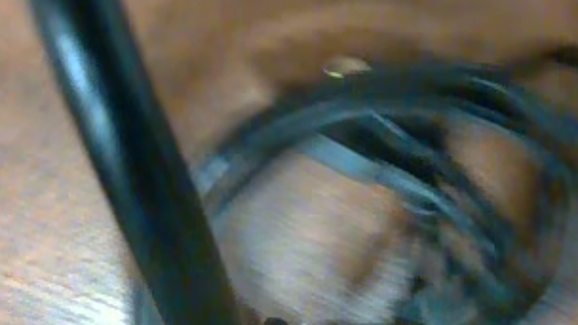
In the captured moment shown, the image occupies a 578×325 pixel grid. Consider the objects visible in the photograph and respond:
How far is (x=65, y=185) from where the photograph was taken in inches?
6.61

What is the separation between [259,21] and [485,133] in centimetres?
8.3

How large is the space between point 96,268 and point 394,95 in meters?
0.102

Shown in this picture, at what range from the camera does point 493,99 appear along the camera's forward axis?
0.197 metres

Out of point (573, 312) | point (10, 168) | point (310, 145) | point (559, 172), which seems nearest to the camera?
point (10, 168)

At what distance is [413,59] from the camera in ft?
0.611

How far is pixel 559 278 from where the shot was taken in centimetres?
23.4

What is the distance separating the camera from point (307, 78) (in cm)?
17.8

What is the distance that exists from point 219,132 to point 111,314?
0.065 m

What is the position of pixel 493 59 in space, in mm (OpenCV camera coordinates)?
(63, -32, 194)

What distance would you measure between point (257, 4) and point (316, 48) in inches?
0.85

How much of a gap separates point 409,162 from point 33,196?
0.366 feet

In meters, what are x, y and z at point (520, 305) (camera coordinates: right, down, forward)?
(0.083, 0.051, 0.231)

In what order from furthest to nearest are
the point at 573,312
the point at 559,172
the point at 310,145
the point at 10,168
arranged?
the point at 573,312 → the point at 559,172 → the point at 310,145 → the point at 10,168

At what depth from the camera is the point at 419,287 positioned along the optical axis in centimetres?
21.4

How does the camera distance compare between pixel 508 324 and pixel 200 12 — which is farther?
pixel 508 324

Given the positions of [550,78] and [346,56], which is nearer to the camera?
[346,56]

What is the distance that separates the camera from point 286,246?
195mm

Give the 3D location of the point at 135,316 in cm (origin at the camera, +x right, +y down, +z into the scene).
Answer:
(-4.7, 4.7, 18.8)

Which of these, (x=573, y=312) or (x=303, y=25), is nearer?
(x=303, y=25)

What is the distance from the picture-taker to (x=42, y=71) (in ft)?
0.510

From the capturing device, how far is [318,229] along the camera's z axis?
0.196 meters

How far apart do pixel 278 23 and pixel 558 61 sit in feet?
0.310
